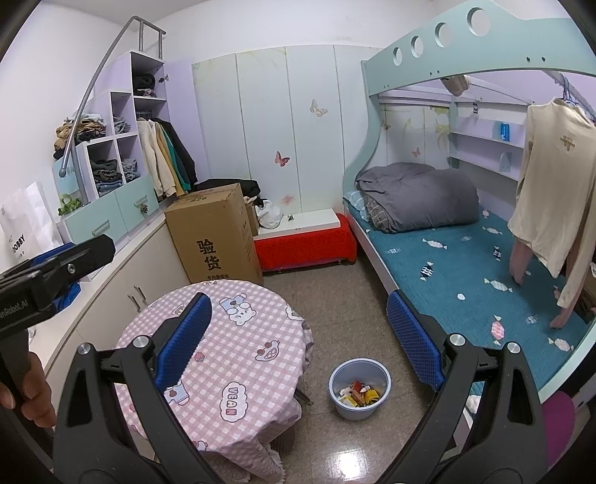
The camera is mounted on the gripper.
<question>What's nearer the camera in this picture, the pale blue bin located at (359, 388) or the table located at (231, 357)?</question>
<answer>The table is nearer the lens.</answer>
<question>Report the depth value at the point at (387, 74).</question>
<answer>Roughly 116.9 centimetres from the viewpoint.</answer>
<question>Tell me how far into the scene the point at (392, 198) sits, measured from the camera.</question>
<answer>Around 140.0 centimetres.</answer>
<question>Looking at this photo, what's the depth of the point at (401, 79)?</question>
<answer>Close to 103.9 centimetres.</answer>
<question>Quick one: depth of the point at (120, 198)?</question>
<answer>About 94.4 centimetres.</answer>
